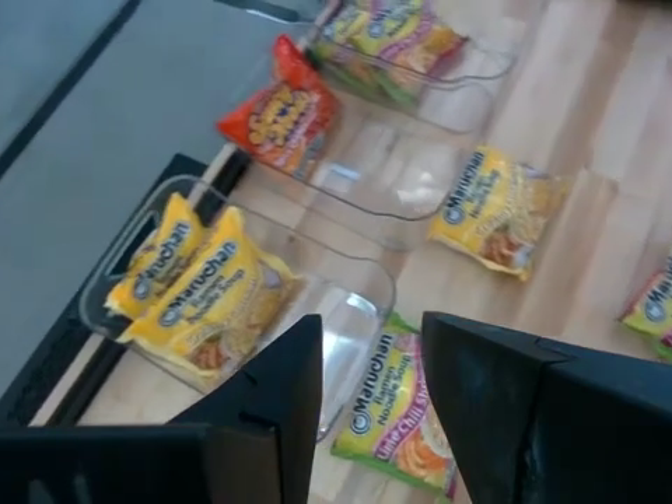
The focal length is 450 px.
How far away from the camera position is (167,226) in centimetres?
42.7

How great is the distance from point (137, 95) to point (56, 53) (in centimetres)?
45.7

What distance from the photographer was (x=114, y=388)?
1.559ft

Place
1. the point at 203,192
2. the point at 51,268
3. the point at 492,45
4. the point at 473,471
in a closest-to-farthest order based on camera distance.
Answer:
the point at 473,471, the point at 203,192, the point at 492,45, the point at 51,268

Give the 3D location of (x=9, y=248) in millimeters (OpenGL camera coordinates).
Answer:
(-1099, 12, -1490)

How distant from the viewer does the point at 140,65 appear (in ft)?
5.779

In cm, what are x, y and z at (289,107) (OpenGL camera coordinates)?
(-5.3, 16.1, -50.6)

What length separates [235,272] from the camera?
418mm

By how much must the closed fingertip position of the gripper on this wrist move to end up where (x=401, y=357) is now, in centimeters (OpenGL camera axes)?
(5.4, -8.1, -32.5)

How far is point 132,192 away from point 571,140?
55.13 inches

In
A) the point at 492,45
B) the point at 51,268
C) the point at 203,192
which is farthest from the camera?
the point at 51,268

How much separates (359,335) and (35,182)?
1594mm

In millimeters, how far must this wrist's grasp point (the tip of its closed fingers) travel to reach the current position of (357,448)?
345

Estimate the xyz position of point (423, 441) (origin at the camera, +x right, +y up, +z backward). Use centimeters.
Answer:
(7.8, -16.9, -40.3)

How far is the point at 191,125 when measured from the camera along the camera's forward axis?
5.350 ft

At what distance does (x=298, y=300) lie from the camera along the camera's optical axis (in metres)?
0.498

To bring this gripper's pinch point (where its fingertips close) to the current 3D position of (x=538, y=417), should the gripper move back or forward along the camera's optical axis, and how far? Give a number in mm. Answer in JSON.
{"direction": "back", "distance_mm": 49}

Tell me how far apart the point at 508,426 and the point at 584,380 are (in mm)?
15

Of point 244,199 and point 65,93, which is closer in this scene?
point 244,199

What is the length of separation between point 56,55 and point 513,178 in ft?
6.595

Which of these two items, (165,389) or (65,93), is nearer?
(165,389)

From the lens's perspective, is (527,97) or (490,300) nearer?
(490,300)

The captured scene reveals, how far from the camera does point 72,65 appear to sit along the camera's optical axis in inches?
70.44

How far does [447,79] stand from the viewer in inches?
23.54

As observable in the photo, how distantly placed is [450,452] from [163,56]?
1.838 m

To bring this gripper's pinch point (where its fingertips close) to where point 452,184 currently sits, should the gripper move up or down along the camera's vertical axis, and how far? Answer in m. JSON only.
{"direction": "up", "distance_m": 0.094}

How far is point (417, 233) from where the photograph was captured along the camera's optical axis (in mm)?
514
